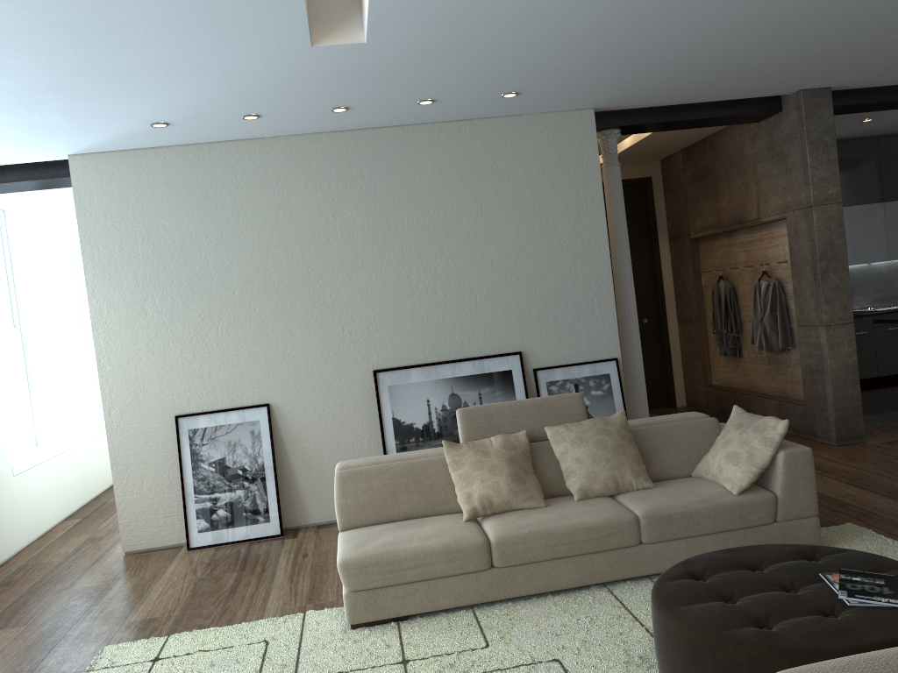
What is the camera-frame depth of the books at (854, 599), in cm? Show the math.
Edge pixels: (819, 574), (897, 607)
True size across the line of sight ≈ 31.0 cm
Size in pixels = √((897 − 819)² + (607 − 574)²) = 85 px
Focal length ≈ 780 px
Distance = focal length × true size / size in pixels = 780 × 31.0 / 85 = 284.5 cm
